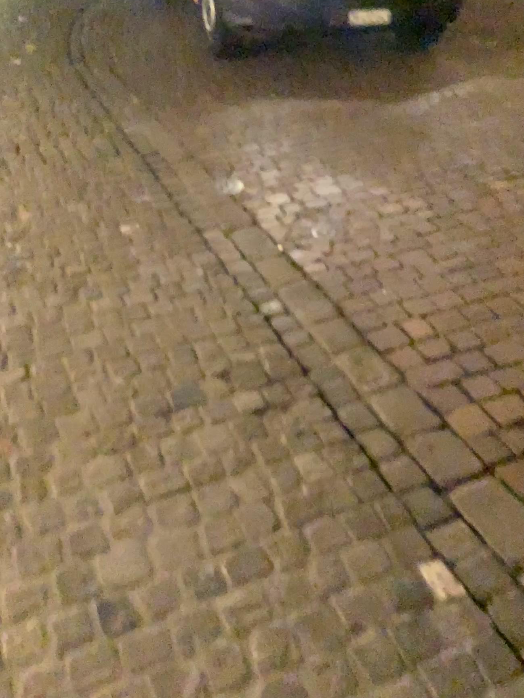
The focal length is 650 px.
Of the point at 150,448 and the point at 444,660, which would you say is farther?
the point at 150,448

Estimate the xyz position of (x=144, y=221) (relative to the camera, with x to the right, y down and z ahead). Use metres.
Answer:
(-0.53, -0.58, 2.94)

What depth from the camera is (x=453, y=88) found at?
4643mm

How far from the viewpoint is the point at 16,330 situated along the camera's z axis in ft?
7.25

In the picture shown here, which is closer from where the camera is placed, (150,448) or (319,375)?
(150,448)

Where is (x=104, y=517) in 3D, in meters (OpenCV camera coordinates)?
(-0.37, 0.40, 1.54)

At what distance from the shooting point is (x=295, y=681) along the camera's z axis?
1227mm

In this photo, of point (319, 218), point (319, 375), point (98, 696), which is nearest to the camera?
point (98, 696)

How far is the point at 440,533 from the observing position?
1509 mm

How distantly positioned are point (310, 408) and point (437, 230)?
127cm

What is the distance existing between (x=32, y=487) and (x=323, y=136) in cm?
287

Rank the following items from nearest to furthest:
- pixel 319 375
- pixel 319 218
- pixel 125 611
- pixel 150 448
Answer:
pixel 125 611 → pixel 150 448 → pixel 319 375 → pixel 319 218

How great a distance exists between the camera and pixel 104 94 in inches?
188

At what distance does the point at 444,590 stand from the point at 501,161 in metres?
2.66

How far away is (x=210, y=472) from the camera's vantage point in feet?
5.46

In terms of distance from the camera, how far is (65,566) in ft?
4.70

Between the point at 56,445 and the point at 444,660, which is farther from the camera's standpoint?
the point at 56,445

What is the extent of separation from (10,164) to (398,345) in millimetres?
2546

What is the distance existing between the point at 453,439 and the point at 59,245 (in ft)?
5.99

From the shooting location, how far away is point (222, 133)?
3.93 meters

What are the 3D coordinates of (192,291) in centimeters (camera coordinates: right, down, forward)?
(-26, -22, 242)

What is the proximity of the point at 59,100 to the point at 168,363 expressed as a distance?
3388mm

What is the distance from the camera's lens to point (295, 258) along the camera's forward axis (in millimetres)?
2610
